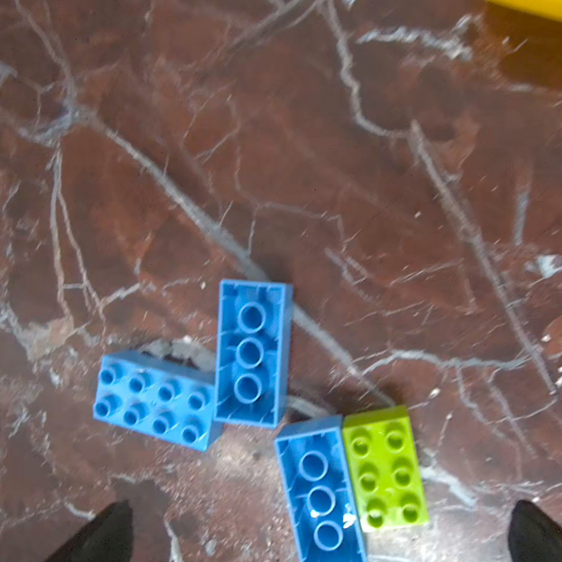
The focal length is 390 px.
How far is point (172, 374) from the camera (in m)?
0.197
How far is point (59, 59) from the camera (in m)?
0.217
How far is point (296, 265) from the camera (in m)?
0.204
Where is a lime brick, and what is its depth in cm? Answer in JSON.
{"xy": [387, 488], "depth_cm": 18.2}
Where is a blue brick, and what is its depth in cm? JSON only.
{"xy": [307, 443], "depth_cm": 18.9}
